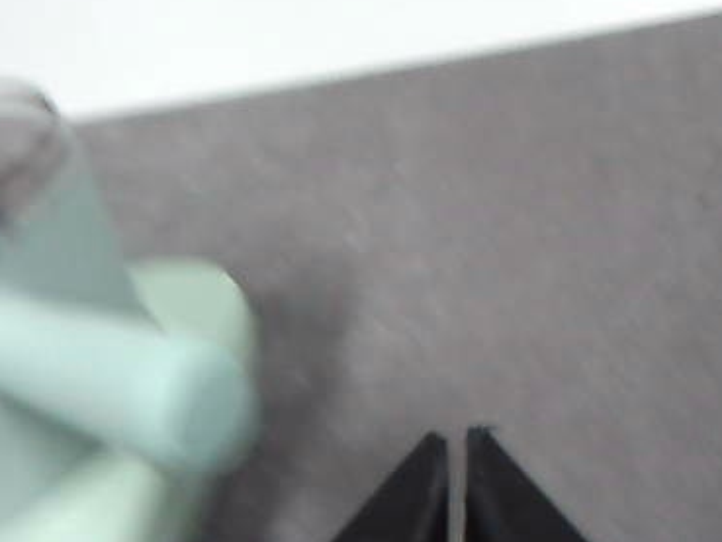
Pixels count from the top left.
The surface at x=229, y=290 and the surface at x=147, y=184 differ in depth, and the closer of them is the surface at x=229, y=290.
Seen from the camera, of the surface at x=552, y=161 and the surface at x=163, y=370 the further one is the surface at x=552, y=161.
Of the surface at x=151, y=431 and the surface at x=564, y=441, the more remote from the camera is the surface at x=564, y=441.
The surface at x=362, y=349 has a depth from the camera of 41.0 cm.
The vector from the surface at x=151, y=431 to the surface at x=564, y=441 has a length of 17.0 cm.
